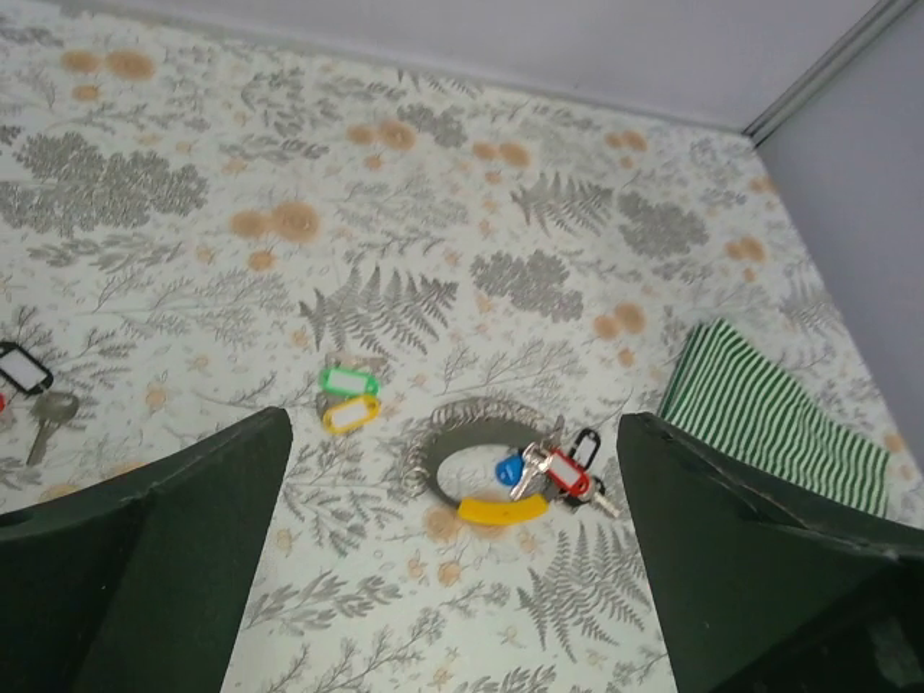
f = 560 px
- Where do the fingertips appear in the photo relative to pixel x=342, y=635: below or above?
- In the photo, the fingertips are above pixel x=342, y=635.
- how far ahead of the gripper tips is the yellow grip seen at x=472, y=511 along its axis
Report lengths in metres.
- It's 0.108 m.
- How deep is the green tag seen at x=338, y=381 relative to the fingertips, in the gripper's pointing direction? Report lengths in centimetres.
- 19.7 cm more.
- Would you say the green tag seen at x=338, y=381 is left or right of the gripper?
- For the green tag seen at x=338, y=381, it's left.
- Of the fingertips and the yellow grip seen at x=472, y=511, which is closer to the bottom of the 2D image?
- The yellow grip seen at x=472, y=511 is closer to the bottom edge than the fingertips.
